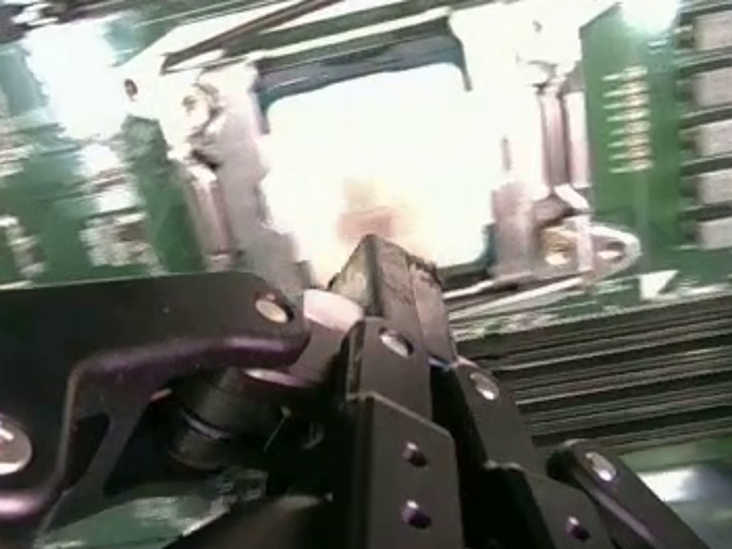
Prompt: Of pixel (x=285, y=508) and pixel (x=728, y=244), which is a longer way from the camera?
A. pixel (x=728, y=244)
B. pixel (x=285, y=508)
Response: A. pixel (x=728, y=244)

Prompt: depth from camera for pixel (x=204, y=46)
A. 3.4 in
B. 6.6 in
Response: B. 6.6 in

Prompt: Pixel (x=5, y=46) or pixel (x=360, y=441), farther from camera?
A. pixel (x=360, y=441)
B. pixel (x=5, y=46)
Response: B. pixel (x=5, y=46)

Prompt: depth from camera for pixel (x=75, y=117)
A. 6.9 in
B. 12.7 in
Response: A. 6.9 in

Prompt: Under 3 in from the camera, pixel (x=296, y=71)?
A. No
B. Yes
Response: A. No

